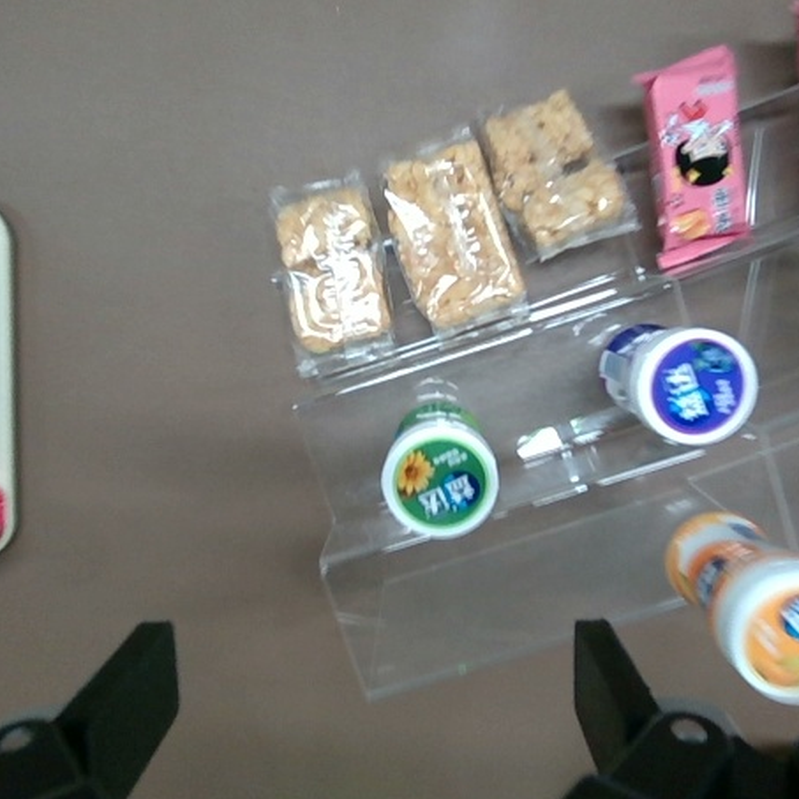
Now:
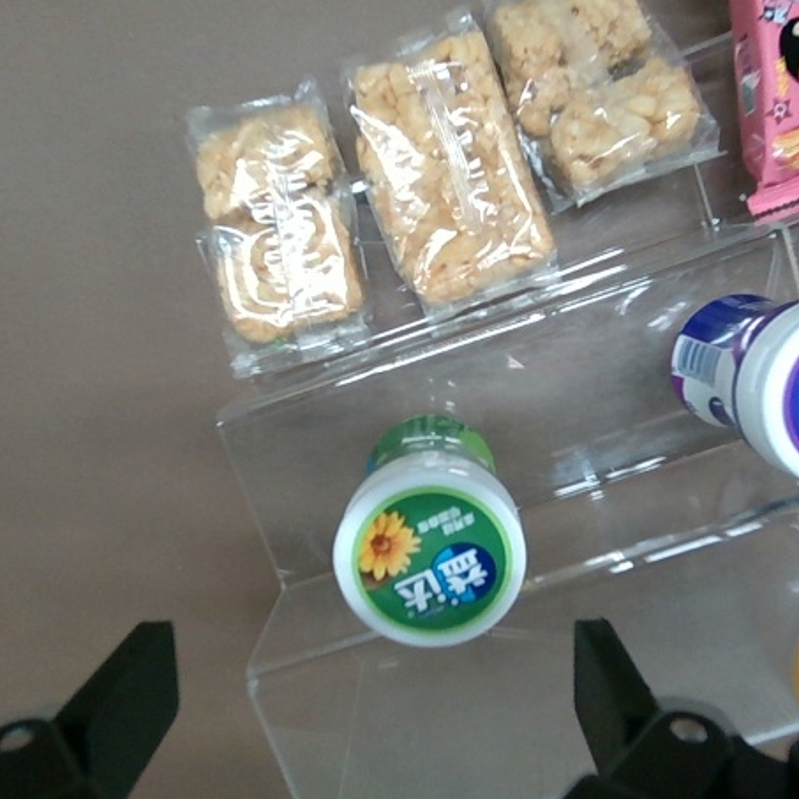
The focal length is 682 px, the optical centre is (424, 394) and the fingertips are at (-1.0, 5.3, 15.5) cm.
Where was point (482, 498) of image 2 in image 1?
[472, 444]
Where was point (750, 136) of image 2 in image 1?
[660, 215]
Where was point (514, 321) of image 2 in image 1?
[495, 340]
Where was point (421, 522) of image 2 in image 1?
[435, 458]
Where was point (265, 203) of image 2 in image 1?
[325, 256]
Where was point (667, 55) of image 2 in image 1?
[603, 159]
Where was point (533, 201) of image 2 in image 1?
[510, 257]
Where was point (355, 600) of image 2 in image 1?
[394, 507]
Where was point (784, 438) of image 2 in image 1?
[652, 411]
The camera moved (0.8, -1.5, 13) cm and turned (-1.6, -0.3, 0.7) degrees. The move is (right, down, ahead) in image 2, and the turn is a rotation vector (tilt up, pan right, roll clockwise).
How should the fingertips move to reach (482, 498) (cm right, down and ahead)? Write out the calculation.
Same point in image 1: (472, 444)
Lens distortion: small
Corrected for the turn = (472, 444) rotated by (1.6, 0.3, -0.7) degrees = (476, 424)
Shift in y = 424 - 498 = -74 px
Pixels from centre = 424 - 394 = 30 px
Depth = (focal length · move down - pixels from centre · move ahead) / shift = (682 · (-1.5) - 30 · 13) / (-74) = (-1023 - 390) / (-74) = -1413 / (-74) = 19.1 cm
Right of the camera = (x - centre x) · depth / focal length = (482 - 424) · 19.1 / 682 = 1.6 cm
Down from the camera = (y - centre y) · depth / focal length = (498 - 394) · 19.1 / 682 = 2.9 cm
From the fingertips = (right, down, depth) - fingertips = (1.6, 2.9, 19.1) - (-1.0, 5.3, 15.5) = (2.6, -2.4, 3.6) cm
Between the fingers? no
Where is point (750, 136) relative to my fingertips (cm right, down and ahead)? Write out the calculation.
Same point in image 1: (660, 215)
Lens distortion: small
Corrected for the turn = (660, 215) rotated by (1.6, 0.3, -0.7) degrees = (664, 191)
Shift in x = 664 - 750 = -86 px
Pixels from centre = 664 - 424 = 240 px
Depth = (focal length · move right - pixels from centre · move ahead) / shift = (682 · 0.8 - 240 · 13) / (-86) = (545.6 - 3120) / (-86) = -2574.4 / (-86) = 29.9 cm
Right of the camera ≈ 14.5 cm
Down from the camera ≈ -11.4 cm
From the fingertips = (right, down, depth) - fingertips = (14.5, -11.4, 29.9) - (-1.0, 5.3, 15.5) = (15.5, -16.7, 14.4) cm
Between the fingers? no
